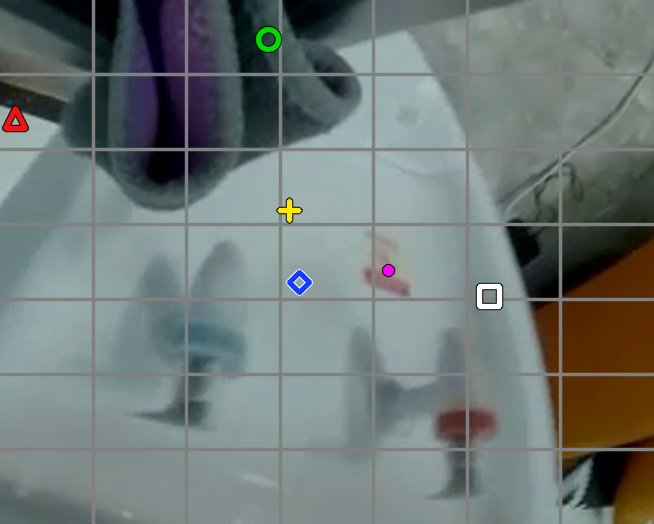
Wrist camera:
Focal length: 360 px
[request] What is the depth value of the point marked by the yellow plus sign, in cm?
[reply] 21.8
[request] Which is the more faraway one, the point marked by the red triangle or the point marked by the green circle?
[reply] point marked by the red triangle
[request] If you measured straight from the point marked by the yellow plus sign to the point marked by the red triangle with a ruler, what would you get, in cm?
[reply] 77.7
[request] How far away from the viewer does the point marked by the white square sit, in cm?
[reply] 25.8
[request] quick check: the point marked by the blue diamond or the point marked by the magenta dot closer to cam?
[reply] point marked by the blue diamond
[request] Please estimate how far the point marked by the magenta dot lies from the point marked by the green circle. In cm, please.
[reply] 19.7
